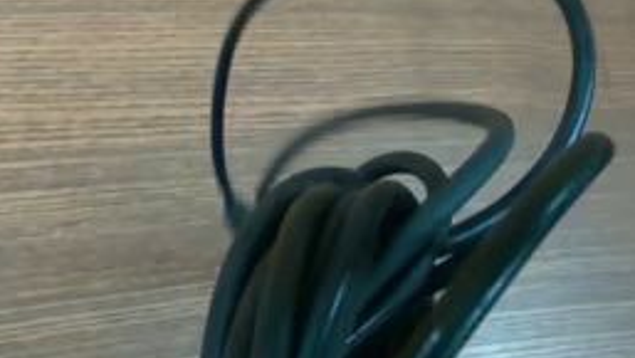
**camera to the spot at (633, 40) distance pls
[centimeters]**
about 42.6cm

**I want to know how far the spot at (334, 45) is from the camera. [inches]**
about 13.5in

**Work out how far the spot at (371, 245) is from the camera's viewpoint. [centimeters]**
about 9.9cm

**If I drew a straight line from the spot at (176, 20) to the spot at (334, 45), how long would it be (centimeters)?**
about 6.8cm

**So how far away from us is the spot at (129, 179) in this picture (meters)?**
about 0.284m

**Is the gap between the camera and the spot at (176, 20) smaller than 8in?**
no

